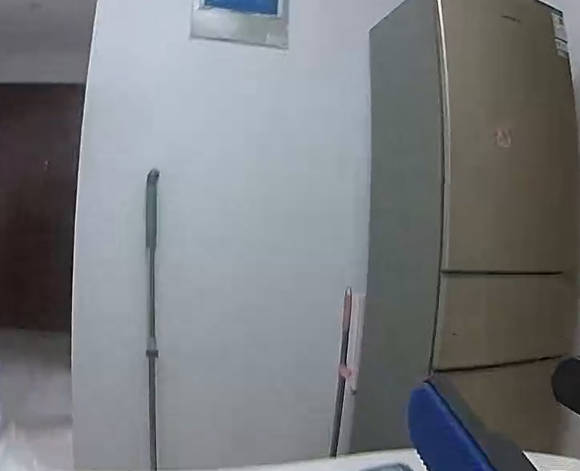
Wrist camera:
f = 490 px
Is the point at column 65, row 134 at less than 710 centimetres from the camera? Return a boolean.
true
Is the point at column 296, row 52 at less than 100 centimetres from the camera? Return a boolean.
false
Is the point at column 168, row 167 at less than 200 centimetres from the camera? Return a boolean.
true
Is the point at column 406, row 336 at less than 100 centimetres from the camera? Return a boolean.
false
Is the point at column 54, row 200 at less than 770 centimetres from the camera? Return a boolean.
true
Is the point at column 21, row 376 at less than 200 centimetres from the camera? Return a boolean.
false
